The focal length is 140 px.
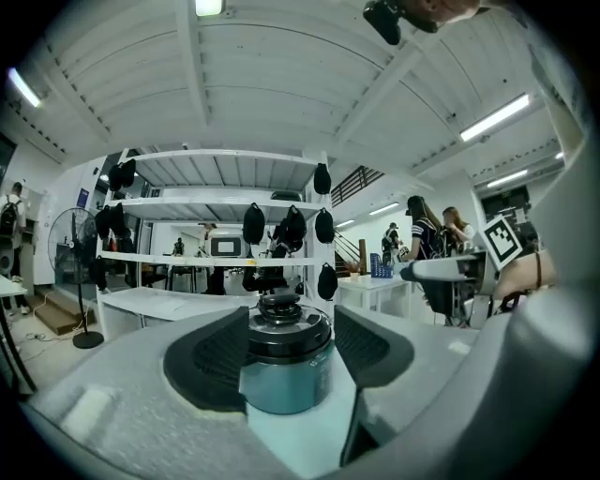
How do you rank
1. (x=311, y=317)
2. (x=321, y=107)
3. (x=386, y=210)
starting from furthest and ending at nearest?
(x=386, y=210) → (x=321, y=107) → (x=311, y=317)

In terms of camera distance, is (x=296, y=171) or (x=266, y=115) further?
(x=266, y=115)

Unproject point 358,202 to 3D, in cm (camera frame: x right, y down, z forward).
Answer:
(233.1, -131.4, 493.0)

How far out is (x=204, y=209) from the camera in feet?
3.44

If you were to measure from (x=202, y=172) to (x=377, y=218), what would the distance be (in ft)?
17.44

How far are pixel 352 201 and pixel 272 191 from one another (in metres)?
4.04

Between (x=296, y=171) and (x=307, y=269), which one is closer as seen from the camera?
(x=296, y=171)

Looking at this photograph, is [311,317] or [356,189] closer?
[311,317]

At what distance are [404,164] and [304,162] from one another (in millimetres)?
2855

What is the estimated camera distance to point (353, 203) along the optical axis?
16.505 ft

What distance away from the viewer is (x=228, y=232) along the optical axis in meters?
1.05

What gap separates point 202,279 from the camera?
285.0 cm

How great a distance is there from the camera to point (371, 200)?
461.2 cm

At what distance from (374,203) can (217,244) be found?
539.2 centimetres

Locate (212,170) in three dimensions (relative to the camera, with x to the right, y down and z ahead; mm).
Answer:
(-792, -649, 1160)

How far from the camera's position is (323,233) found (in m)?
1.01

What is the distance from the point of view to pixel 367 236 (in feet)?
16.55

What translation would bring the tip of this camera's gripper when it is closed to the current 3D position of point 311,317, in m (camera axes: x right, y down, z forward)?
(0.032, 0.144, 0.215)

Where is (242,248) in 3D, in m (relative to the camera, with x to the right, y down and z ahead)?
(-0.420, 0.084, 1.075)

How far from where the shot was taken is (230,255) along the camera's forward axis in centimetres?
103.2

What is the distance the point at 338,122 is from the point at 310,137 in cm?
47.7

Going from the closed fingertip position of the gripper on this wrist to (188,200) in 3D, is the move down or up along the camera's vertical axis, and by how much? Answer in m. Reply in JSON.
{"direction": "up", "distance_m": 0.320}

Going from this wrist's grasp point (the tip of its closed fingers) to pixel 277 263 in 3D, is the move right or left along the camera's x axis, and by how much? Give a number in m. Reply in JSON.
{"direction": "left", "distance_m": 0.134}

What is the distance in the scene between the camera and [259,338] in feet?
0.78

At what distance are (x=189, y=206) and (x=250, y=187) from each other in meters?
0.78

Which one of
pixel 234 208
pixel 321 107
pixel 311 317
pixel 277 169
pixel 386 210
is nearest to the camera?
pixel 311 317

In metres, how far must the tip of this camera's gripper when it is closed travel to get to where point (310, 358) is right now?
0.22
